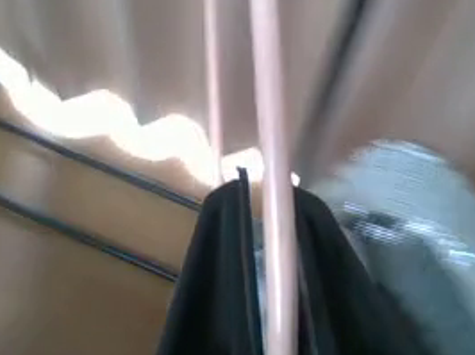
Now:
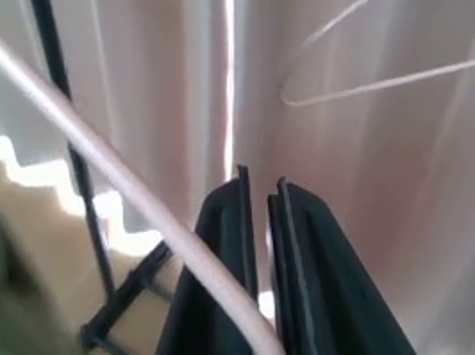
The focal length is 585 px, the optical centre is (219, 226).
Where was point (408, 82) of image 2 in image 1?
out of view
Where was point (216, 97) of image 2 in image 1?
out of view
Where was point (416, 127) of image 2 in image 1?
out of view
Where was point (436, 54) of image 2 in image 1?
out of view
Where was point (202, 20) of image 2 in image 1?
out of view
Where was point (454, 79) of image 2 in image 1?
out of view
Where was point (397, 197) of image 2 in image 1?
out of view
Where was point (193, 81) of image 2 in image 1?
out of view
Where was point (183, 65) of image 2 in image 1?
out of view
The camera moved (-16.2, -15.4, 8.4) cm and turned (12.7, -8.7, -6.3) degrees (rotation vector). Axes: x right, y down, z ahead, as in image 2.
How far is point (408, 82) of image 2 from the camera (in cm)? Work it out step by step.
Match in image 1: out of view, so can't triangulate
Depth ≈ 70.5 cm
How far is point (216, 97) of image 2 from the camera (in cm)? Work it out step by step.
Match in image 1: out of view, so can't triangulate
Depth ≈ 86.4 cm
